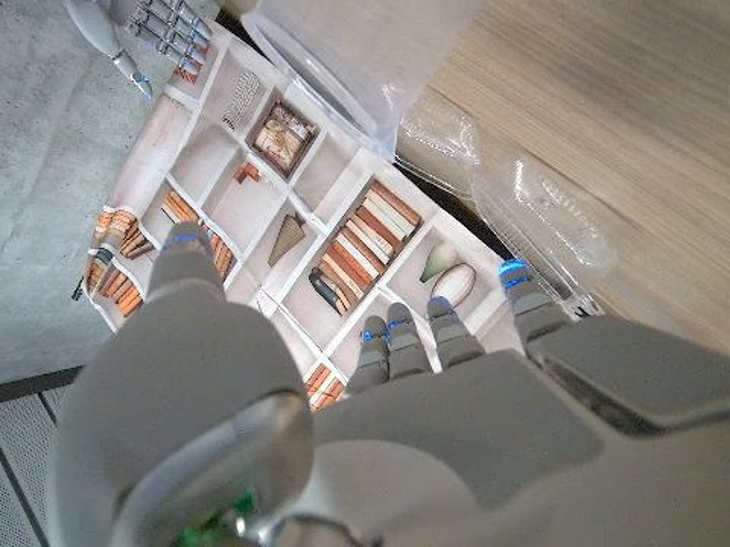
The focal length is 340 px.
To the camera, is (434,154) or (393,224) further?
(393,224)

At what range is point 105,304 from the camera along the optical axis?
95.1 centimetres

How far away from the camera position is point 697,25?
0.140 m

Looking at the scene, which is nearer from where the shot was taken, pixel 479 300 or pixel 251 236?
pixel 479 300

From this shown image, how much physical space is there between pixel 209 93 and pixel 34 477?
4.520ft

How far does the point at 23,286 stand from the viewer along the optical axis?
1.004m

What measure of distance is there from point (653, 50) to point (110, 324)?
1223 mm

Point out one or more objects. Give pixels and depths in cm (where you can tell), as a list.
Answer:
- clamshell container [537,221]: 40.0 cm
- cup [347,63]

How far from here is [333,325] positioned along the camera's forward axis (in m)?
0.752

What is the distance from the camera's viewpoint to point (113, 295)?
37.12 inches

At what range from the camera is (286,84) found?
807mm

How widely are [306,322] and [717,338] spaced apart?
0.622 metres

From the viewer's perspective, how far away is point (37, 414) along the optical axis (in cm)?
117.9

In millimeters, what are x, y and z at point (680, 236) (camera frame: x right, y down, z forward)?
(206, -22, 258)

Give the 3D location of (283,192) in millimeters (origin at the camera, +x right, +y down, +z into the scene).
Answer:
(-203, -182, 811)

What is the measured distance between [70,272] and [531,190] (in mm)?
1477

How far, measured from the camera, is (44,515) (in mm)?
984

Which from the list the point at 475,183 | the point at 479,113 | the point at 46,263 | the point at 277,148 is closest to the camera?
the point at 479,113
